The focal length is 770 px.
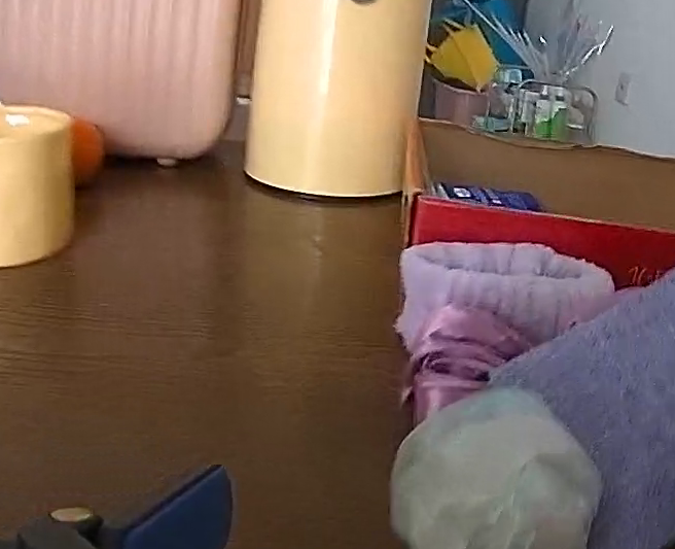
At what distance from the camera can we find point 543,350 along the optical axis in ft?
0.907

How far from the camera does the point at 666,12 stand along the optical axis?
5.656 feet

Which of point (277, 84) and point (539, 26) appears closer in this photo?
point (277, 84)

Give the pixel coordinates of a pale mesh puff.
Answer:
(492, 509)

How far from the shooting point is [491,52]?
2.666 m

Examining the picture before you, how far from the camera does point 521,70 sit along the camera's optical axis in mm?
2447

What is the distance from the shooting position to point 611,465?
23.7cm

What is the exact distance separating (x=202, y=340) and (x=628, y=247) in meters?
0.221

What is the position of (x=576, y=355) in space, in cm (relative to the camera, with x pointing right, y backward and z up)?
(8.5, -26.6, -2.9)

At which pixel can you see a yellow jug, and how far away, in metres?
(343, 25), 0.553 metres

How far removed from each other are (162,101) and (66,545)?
56.4 centimetres

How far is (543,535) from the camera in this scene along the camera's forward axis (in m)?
0.200

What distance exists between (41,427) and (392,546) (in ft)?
0.486

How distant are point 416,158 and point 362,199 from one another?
0.537 feet

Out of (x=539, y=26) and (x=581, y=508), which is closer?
(x=581, y=508)

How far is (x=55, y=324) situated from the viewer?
0.373 meters

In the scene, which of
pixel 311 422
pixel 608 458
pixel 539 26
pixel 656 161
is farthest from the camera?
pixel 539 26

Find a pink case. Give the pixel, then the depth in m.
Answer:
[80, 4], 0.576 m

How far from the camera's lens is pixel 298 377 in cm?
35.1

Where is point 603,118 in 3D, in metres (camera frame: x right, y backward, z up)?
(0.769, -2.128, 0.461)
